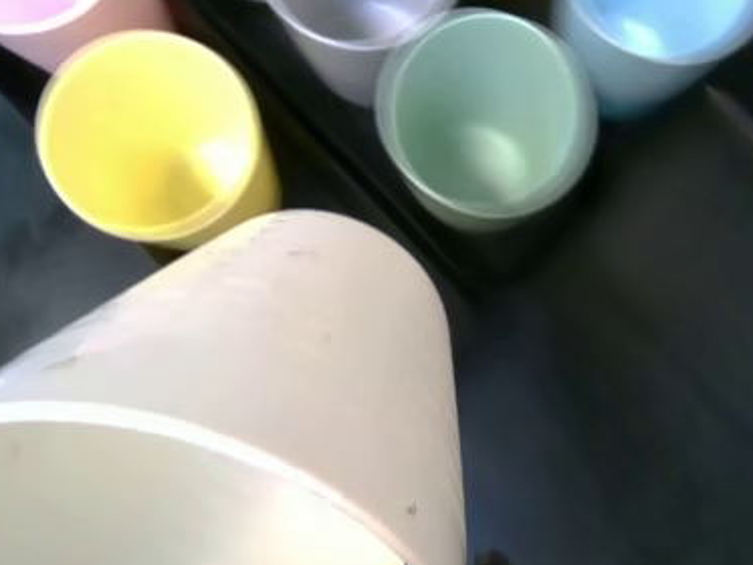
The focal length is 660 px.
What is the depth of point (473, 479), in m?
0.323
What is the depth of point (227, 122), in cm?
26.9
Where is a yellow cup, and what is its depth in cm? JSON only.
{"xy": [148, 132], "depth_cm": 26.7}
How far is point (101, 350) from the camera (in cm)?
7.6
